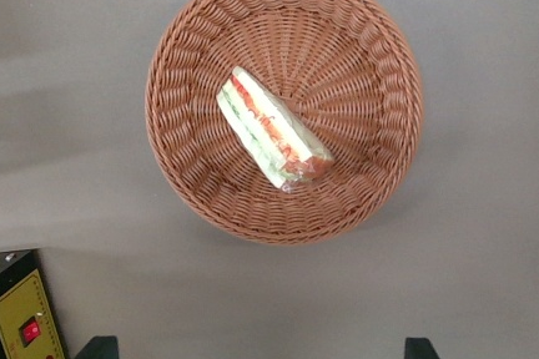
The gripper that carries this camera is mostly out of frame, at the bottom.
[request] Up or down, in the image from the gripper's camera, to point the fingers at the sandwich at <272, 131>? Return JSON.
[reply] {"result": "up"}
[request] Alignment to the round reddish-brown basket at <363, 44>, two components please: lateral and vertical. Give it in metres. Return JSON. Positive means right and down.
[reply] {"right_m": 0.081, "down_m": -0.147}
